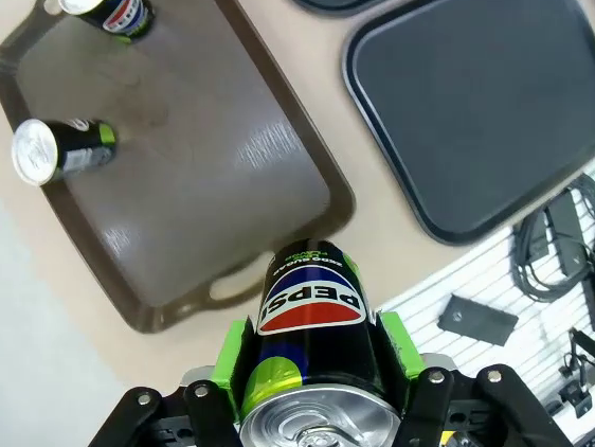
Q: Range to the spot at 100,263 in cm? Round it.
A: 39 cm
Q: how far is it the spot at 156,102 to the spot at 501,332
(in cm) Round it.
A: 64 cm
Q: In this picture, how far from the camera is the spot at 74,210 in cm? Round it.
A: 38 cm
